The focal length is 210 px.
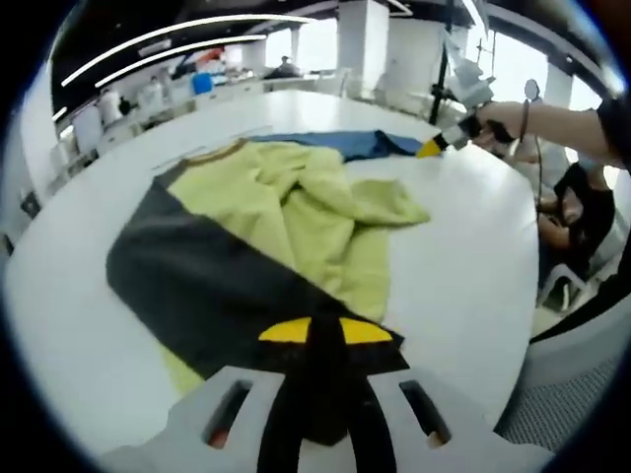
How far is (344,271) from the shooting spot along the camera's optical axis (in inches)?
6.20

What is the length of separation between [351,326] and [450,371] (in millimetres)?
85

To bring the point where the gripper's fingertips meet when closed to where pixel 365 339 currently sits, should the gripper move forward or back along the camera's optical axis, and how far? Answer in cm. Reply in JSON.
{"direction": "back", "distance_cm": 3.7}

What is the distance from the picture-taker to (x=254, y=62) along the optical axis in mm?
3882

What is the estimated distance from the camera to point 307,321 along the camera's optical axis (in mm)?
107

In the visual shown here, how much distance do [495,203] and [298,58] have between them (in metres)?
5.732

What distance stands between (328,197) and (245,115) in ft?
1.677

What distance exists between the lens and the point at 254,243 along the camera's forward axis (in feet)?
0.516

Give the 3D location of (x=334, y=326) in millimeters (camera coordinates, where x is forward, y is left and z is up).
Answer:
(111, -6, -54)

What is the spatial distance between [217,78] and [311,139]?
18.533 feet

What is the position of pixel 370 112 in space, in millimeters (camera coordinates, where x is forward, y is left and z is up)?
(570, -146, 373)

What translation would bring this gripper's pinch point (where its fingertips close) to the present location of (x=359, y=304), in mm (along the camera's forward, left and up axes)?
(14, -28, 0)

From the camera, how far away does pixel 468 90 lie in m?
0.195

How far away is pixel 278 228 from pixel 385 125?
17.78 inches

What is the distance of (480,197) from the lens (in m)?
0.255

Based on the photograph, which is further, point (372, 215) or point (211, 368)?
point (372, 215)

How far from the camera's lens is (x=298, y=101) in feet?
2.238

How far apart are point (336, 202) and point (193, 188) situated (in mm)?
190

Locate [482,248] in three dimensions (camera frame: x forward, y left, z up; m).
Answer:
(0.180, -0.174, -0.019)

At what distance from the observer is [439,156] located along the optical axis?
354 millimetres

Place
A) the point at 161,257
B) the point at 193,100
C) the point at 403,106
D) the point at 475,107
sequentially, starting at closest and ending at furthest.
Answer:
the point at 161,257 → the point at 475,107 → the point at 193,100 → the point at 403,106

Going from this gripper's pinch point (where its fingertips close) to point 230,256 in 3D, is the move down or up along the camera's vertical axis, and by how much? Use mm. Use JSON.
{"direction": "up", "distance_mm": 31}

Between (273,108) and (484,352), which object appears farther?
(273,108)

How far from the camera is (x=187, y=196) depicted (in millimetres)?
221

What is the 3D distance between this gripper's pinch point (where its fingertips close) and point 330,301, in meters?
0.010

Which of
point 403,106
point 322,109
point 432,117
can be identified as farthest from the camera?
point 403,106

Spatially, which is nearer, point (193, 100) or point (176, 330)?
point (176, 330)
